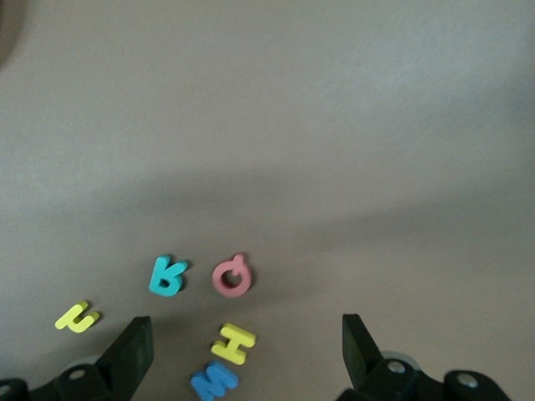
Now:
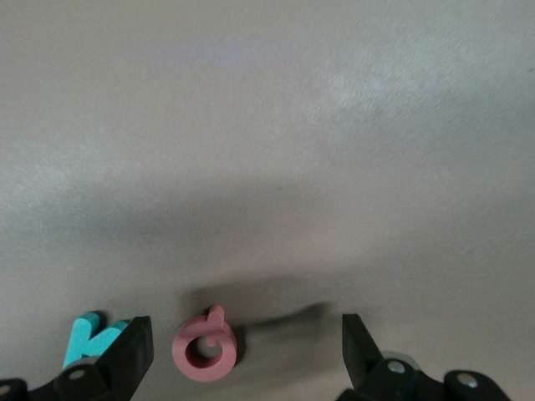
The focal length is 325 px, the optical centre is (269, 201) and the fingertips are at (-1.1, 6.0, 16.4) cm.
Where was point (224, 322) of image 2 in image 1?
[243, 262]
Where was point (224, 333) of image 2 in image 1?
[243, 268]
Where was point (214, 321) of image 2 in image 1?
[237, 260]
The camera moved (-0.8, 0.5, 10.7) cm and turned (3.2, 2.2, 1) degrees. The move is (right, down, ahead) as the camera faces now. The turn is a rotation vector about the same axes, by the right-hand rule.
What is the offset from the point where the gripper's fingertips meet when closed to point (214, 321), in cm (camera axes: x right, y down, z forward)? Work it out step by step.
Match in image 1: (237, 260)
Lens distortion: small
Corrected for the turn = (237, 260) rotated by (-3.2, -2.2, -1) degrees = (225, 280)
Parallax in y = 280 - 321 = -41 px
Pixels from centre = 280 - 201 = 79 px
Depth = (focal length · move down - pixels from centre · move ahead) / parallax = (325 · 0.5 - 79 · 10.7) / (-41) = (162.5 - 845.3) / (-41) = -682.8 / (-41) = 16.7 cm
Right of the camera = (x - centre x) · depth / focal length = (214 - 269) · 16.7 / 325 = -2.8 cm
Down from the camera = (y - centre y) · depth / focal length = (321 - 201) · 16.7 / 325 = 6.2 cm
From the fingertips = (right, down, depth) - fingertips = (-2.8, 6.2, 16.7) - (-1.1, 6.0, 16.4) = (-1.7, 0.2, 0.3) cm
If I closed now, would that point be between the fingertips? yes
